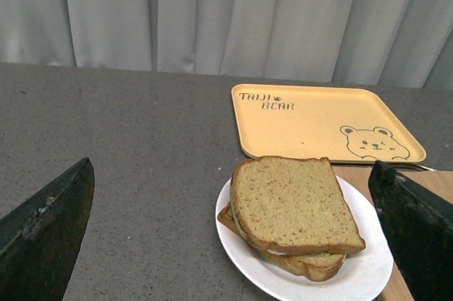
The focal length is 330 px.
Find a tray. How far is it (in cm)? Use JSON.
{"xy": [341, 125], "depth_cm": 61.1}
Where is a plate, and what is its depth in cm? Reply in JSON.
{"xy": [361, 280], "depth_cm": 33.9}
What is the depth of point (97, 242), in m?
0.383
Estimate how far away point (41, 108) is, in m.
0.609
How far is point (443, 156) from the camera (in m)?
0.554
